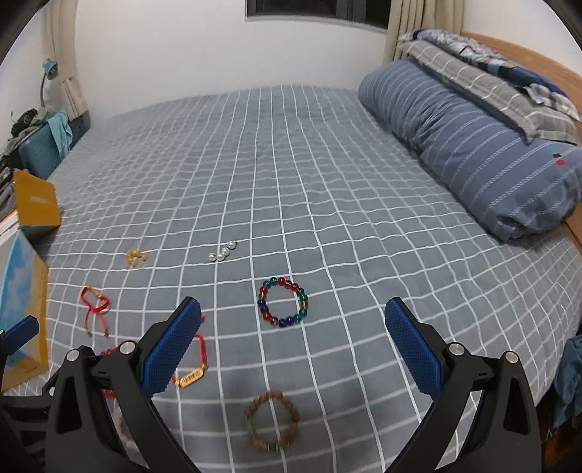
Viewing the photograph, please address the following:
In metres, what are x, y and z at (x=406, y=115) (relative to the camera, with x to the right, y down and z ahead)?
(0.350, -0.370, 0.560)

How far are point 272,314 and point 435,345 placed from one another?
0.204 m

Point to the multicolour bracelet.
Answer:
(284, 301)

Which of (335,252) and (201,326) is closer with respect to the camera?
(201,326)

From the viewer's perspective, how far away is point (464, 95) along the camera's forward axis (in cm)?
39.4

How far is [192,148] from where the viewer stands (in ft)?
1.938

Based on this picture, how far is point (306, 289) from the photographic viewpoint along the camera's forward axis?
274 millimetres

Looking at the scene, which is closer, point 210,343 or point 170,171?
point 210,343

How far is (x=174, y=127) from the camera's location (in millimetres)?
722

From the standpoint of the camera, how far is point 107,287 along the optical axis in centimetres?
25.5

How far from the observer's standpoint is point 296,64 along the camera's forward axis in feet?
2.801

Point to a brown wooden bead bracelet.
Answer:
[273,420]

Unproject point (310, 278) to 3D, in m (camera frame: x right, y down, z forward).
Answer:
(0.025, 0.053, 0.286)

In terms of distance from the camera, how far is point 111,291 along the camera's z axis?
25.1 cm

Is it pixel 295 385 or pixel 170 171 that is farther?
pixel 170 171

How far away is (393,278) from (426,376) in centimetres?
23.7

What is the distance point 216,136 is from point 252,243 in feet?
1.609

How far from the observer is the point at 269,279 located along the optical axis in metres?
0.284

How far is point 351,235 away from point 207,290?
0.721 ft
